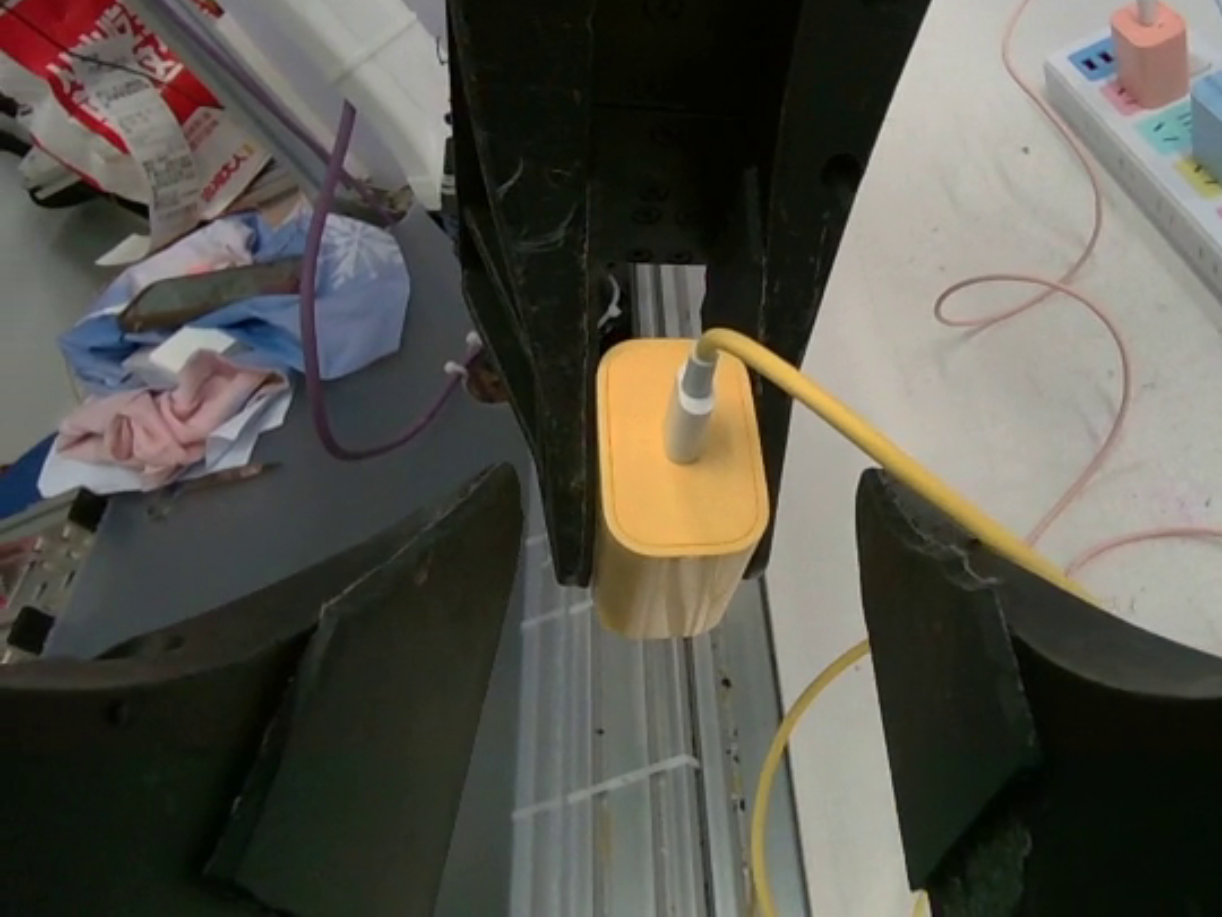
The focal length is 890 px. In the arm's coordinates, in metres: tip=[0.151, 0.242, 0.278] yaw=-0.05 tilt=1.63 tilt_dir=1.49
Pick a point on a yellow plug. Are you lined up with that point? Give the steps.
Yellow plug: pixel (682, 526)
Where the gripper would land if lowered straight down: (687, 485)
Offset right in the image: about -0.001 m
Offset up in the image: about -0.008 m
Image right, in the arm's axes = (cos(yaw), sin(yaw)) = (cos(-0.05), sin(-0.05)) = (0.999, -0.050)
Image up, in the arm's axes = (-sin(yaw), cos(yaw)) = (0.050, 0.999)
Move = offset right * image right + offset up * image up = -0.001 * (0.999, -0.050) + (-0.008) * (0.050, 0.999) = (-0.001, -0.008) m
Target = tip + move = (0.151, 0.242) + (-0.001, -0.008) = (0.150, 0.234) m
Length of the move = sqrt((-0.001)^2 + (-0.008)^2) = 0.008 m
Lined up (within 0.02 m)? 0.008 < 0.02, so yes
